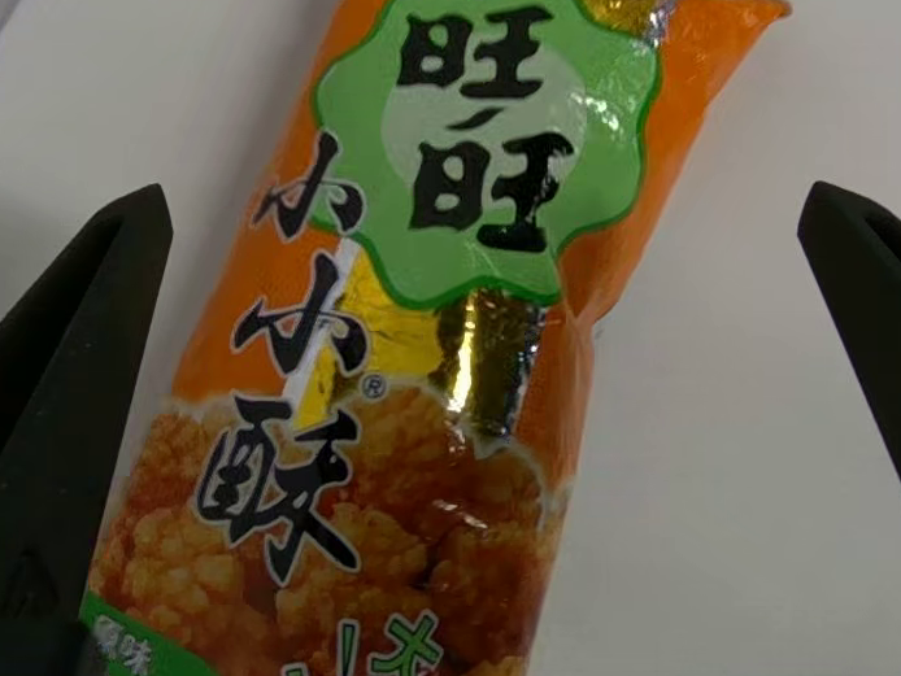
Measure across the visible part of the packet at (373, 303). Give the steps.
True size ≈ 7.5 cm
Endpoints: (232, 249), (586, 384)
Size in the image = √((586 − 232)² + (384 − 249)²) = 379 px
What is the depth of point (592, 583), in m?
0.180
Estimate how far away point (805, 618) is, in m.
0.176
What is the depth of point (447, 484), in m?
0.143
